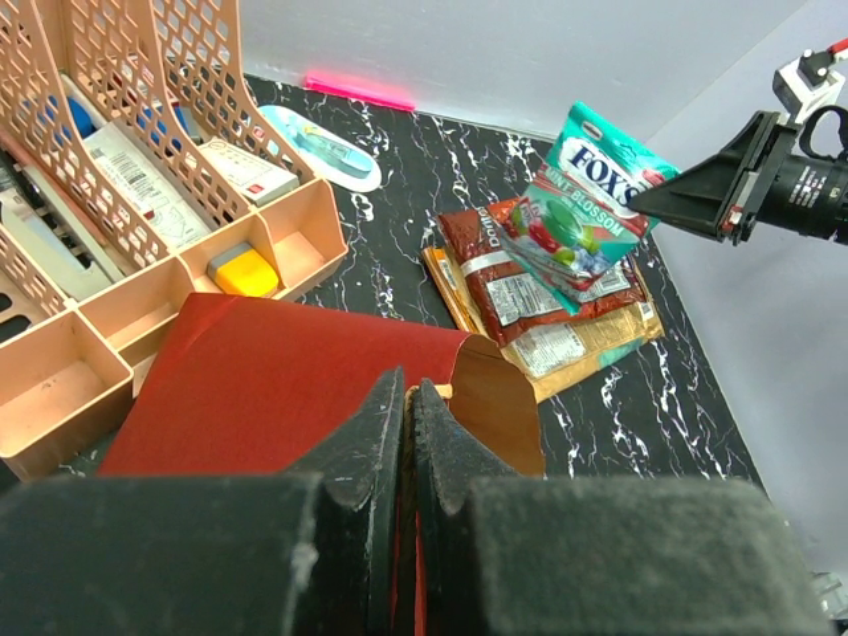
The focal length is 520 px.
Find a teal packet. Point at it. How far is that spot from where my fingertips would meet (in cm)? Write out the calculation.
Where the fingertips would meet: at (408, 387), depth ≈ 14.9 cm
Teal packet: at (570, 228), depth ≈ 52.6 cm
Forward = object depth − fingertip depth = 52.6 − 14.9 = 37.7 cm
Right of the fingertips ≈ 16.0 cm
Down from the fingertips ≈ -11.3 cm
Distance = √(forward² + right² + down²) = √(37.7² + 16.0² + (-11.3)²) = 42.5 cm
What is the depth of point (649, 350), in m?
0.74
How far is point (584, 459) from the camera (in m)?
0.60
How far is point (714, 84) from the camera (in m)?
0.85
